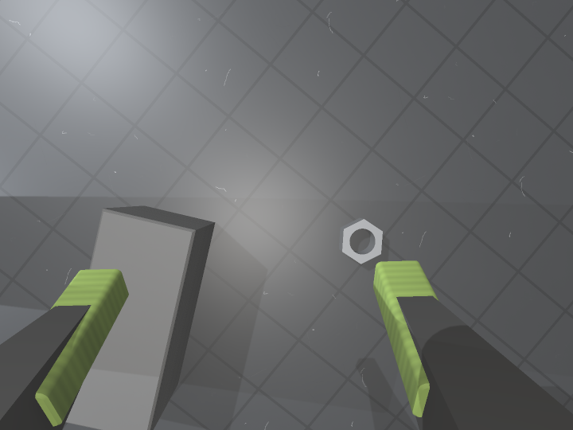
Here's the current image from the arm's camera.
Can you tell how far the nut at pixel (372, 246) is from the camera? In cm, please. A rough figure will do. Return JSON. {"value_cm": 24}
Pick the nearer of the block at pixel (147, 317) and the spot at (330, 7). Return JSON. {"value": "block at pixel (147, 317)"}
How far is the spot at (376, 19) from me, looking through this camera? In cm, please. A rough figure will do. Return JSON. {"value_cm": 24}
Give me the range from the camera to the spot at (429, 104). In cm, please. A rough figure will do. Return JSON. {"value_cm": 25}
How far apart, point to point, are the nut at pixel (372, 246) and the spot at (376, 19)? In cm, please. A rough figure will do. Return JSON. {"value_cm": 15}
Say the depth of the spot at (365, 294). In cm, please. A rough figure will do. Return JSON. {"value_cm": 25}
